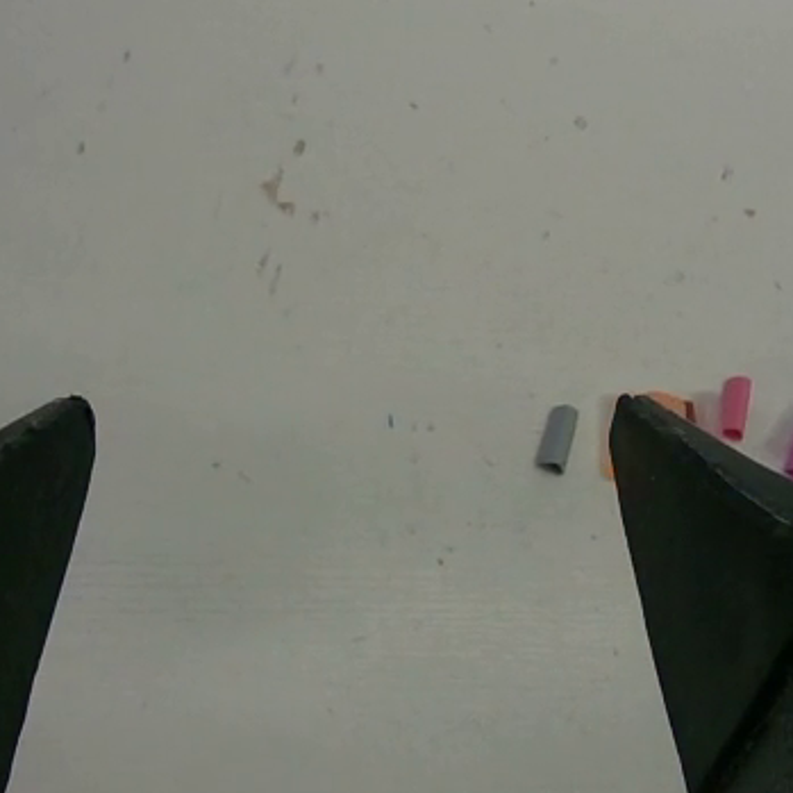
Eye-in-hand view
the grey-tipped pen at column 553, row 451 lateral side = right
fingertip plane to the grey-tipped pen at column 553, row 451 (centimetres) = 12
